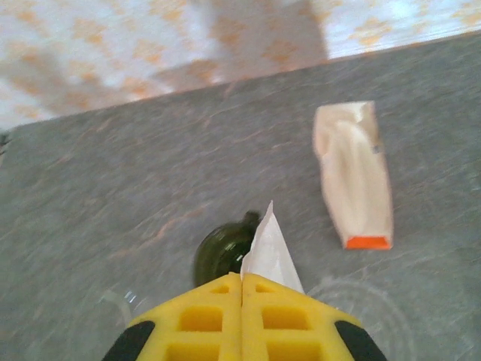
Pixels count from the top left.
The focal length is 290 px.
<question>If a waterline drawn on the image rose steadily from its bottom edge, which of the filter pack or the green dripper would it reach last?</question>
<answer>The filter pack</answer>
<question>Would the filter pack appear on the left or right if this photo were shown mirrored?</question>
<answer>Left</answer>
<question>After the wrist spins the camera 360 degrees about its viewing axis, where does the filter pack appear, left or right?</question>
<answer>Right</answer>
